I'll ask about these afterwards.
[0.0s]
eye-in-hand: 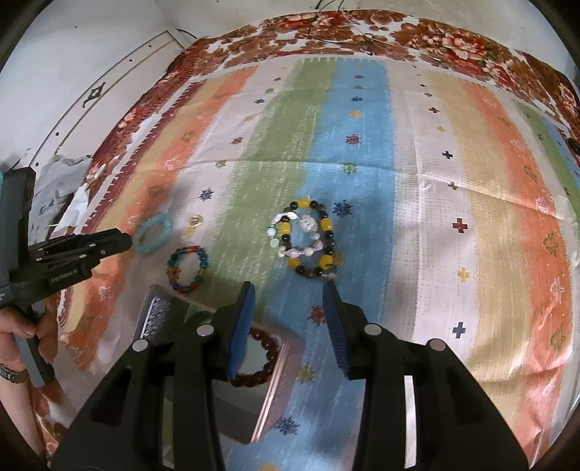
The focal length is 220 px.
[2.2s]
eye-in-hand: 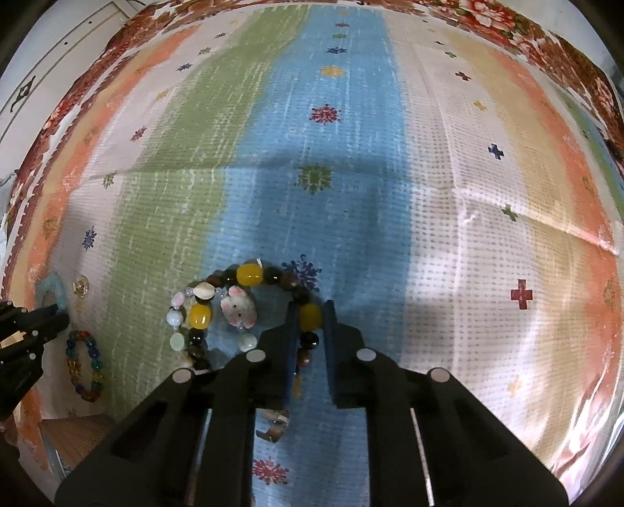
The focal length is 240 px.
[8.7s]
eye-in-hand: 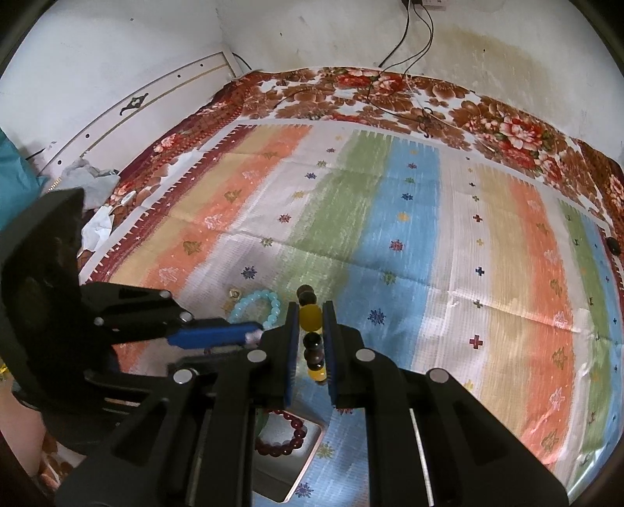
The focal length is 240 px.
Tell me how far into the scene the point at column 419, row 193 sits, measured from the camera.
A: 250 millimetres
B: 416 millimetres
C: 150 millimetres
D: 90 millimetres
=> B
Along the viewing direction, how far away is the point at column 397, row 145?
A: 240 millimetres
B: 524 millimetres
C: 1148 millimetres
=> B
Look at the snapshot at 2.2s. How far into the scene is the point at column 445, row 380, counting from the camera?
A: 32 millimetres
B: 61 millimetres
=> B
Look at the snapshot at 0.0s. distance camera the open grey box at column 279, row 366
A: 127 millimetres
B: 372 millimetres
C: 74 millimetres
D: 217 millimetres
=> A
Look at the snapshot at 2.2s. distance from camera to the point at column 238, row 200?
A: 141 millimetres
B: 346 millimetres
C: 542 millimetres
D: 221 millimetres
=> A
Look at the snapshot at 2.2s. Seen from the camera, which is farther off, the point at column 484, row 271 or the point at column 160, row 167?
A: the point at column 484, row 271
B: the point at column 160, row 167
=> B
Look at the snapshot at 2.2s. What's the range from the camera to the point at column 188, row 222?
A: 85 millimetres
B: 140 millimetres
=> B
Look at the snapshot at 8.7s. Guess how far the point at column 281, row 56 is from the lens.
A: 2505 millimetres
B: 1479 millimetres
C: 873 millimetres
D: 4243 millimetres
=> C
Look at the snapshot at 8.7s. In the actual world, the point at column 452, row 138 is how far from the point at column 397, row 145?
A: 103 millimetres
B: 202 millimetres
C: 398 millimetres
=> B
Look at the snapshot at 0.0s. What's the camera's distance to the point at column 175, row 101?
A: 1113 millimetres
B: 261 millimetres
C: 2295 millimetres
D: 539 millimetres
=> D
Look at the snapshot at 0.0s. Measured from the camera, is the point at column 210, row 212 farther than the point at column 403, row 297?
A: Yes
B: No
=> A
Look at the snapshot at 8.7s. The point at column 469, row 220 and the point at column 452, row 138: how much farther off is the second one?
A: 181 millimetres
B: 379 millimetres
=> A
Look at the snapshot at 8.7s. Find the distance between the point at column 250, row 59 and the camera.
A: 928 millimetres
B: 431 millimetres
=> A
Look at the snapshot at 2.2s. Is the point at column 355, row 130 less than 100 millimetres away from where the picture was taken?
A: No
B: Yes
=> A
